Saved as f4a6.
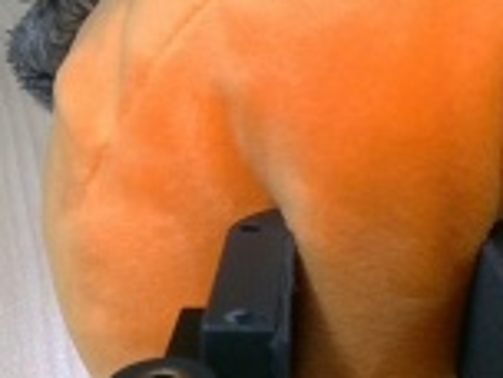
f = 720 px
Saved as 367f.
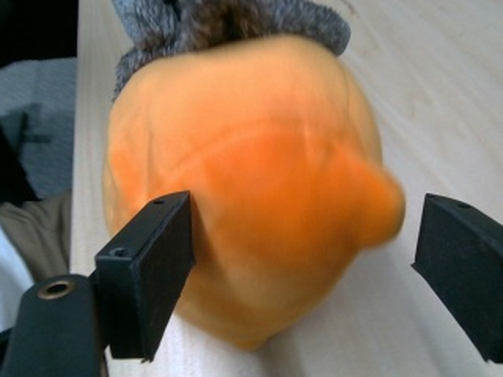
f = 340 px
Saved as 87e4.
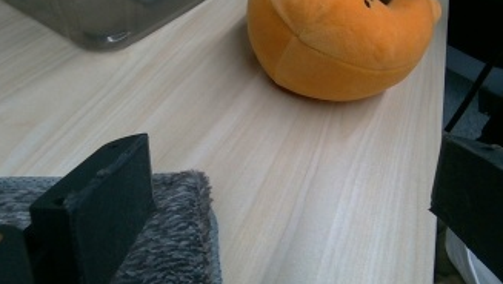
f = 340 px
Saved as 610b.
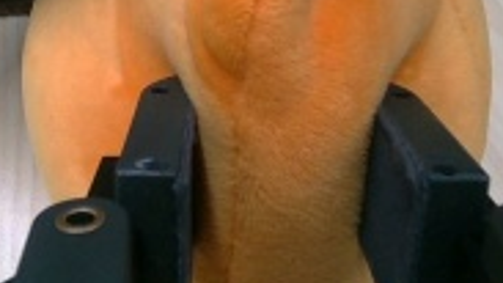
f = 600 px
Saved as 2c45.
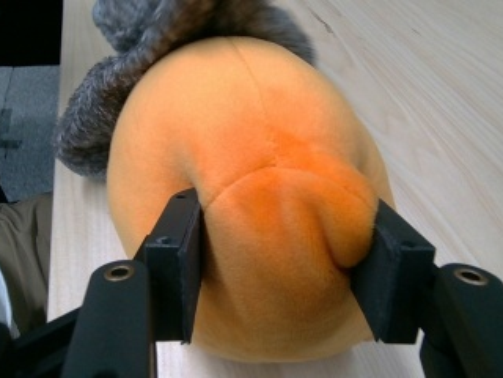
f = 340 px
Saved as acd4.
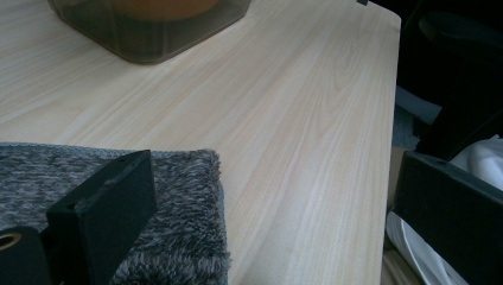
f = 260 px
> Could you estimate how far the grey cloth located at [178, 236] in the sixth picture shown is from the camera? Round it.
12 centimeters
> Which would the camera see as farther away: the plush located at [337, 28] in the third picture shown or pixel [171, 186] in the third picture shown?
The plush located at [337, 28] in the third picture shown
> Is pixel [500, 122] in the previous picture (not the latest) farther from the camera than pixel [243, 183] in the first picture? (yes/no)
Yes
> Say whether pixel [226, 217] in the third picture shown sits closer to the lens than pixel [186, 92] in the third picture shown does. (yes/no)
Yes
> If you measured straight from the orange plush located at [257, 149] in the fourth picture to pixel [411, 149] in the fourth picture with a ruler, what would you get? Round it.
2 centimeters
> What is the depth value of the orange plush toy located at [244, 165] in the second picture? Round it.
11 centimeters
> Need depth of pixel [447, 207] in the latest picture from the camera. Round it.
7 centimeters
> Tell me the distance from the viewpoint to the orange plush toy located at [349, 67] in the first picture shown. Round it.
8 centimeters
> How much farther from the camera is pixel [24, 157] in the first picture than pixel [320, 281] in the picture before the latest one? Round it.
17 centimeters
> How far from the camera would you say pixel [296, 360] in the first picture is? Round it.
9 centimeters
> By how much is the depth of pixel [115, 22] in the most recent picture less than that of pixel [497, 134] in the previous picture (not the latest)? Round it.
5 centimeters
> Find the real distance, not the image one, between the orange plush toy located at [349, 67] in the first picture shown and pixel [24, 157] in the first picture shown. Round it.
19 centimeters
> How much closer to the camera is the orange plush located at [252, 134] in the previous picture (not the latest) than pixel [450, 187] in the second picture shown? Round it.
12 centimeters
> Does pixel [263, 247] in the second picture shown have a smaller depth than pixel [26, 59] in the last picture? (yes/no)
Yes
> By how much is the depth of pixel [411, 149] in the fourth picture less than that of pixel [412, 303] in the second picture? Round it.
9 centimeters
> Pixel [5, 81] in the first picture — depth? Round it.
28 centimeters
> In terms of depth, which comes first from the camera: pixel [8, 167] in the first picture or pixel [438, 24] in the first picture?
Pixel [438, 24] in the first picture
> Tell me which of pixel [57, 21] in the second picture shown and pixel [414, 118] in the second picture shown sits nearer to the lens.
Pixel [414, 118] in the second picture shown
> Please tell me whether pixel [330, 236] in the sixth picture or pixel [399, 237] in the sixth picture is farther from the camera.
Pixel [399, 237] in the sixth picture
